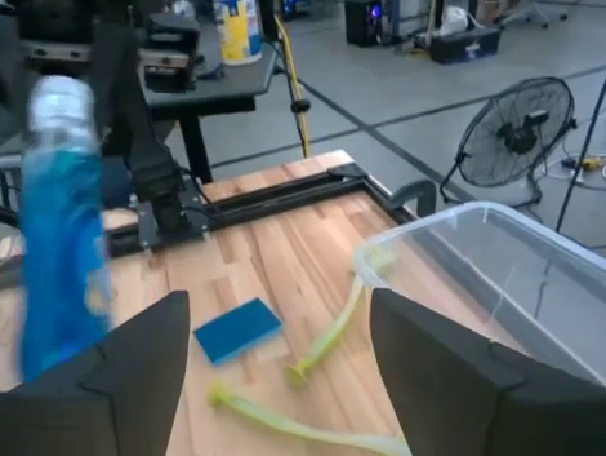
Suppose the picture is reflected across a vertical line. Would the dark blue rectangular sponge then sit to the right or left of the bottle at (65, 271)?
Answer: left
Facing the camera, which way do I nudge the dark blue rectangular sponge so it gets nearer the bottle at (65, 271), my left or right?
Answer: right
